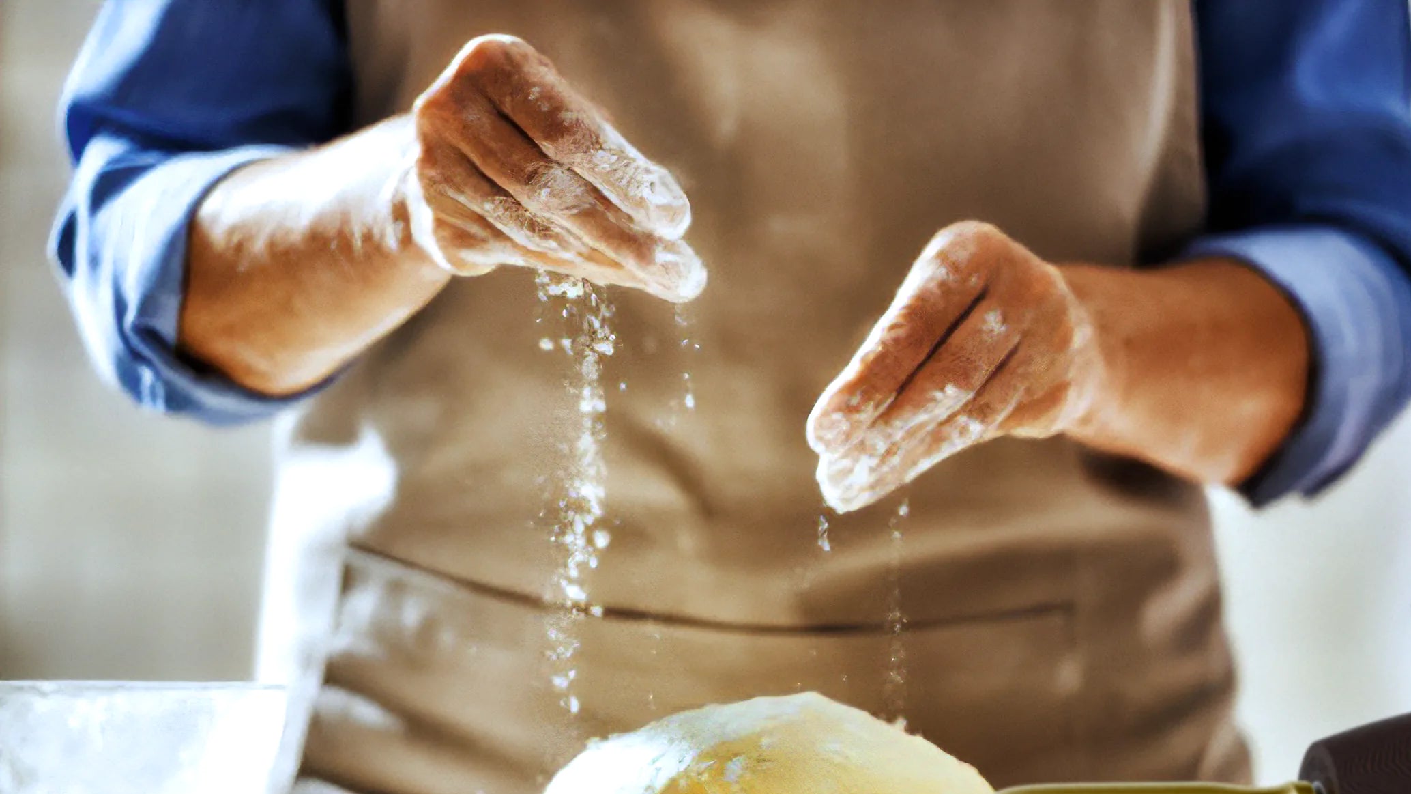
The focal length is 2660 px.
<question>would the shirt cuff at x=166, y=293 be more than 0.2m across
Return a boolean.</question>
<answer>False</answer>
